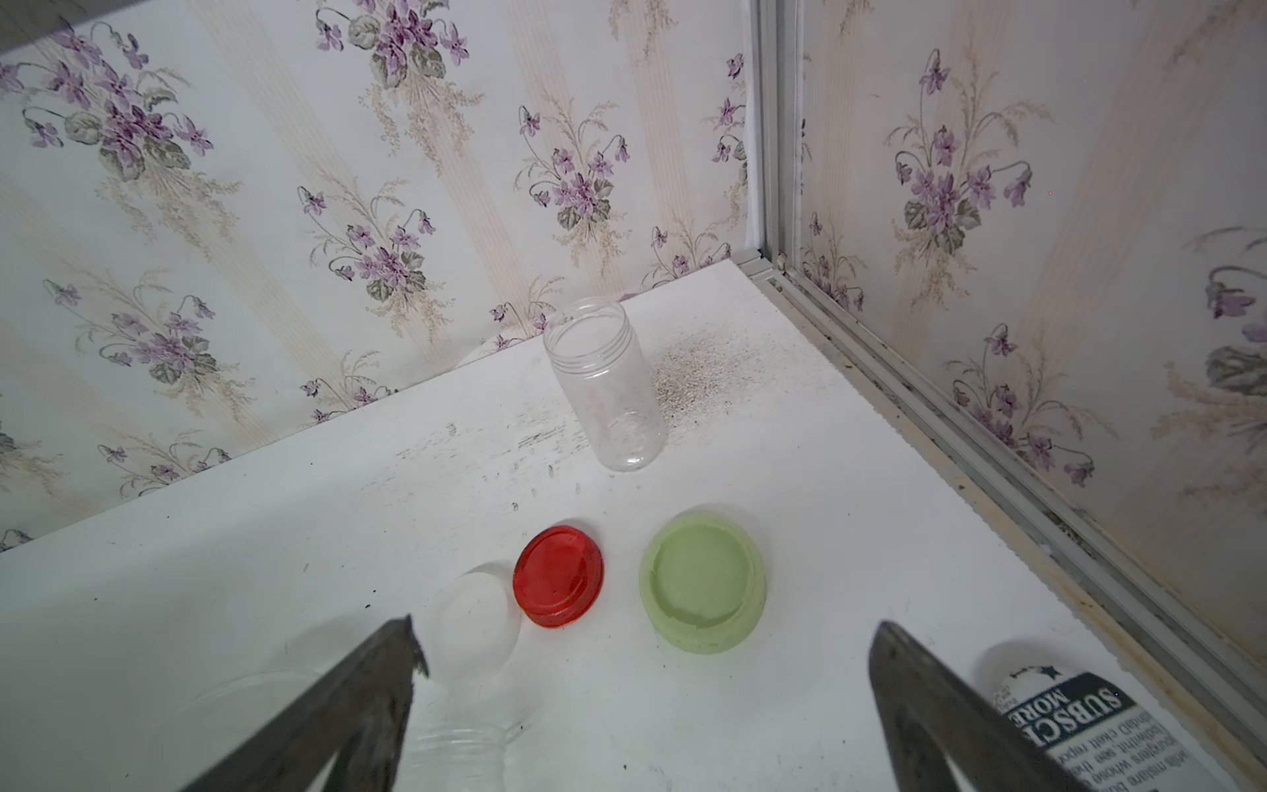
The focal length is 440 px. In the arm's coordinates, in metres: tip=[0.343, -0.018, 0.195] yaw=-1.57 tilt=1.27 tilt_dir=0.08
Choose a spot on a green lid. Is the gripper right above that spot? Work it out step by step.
Green lid: pixel (701, 579)
Spot straight below the gripper: (728, 785)
Error right in the picture ≈ -0.004 m
Error up in the picture ≈ 0.096 m
Picture right, in the arm's axes = (cos(yaw), sin(yaw)) = (cos(-1.57), sin(-1.57)) = (0.001, -1.000)
Picture up, in the arm's axes = (-sin(yaw), cos(yaw)) = (1.000, 0.001)
Move = error right × picture right + error up × picture up = -0.004 × (0.001, -1.000) + 0.096 × (1.000, 0.001) = (0.096, 0.004) m
New position = tip + move = (0.343, -0.018) + (0.096, 0.004) = (0.439, -0.014) m
Length of the move = √(0.096² + 0.004²) = 0.096 m
Lined up (within 0.02 m)? 0.096 ≥ 0.02, so no
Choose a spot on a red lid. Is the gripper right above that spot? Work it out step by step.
Red lid: pixel (561, 559)
Spot straight below the gripper: (728, 785)
Error right in the picture ≈ -0.101 m
Error up in the picture ≈ 0.115 m
Picture right, in the arm's axes = (cos(yaw), sin(yaw)) = (cos(-1.57), sin(-1.57)) = (0.001, -1.000)
Picture up, in the arm's axes = (-sin(yaw), cos(yaw)) = (1.000, 0.001)
Move = error right × picture right + error up × picture up = -0.101 × (0.001, -1.000) + 0.115 × (1.000, 0.001) = (0.115, 0.101) m
New position = tip + move = (0.343, -0.018) + (0.115, 0.101) = (0.458, 0.083) m
Length of the move = √(0.115² + 0.101²) = 0.153 m
Lined up (within 0.02 m)? 0.153 ≥ 0.02, so no
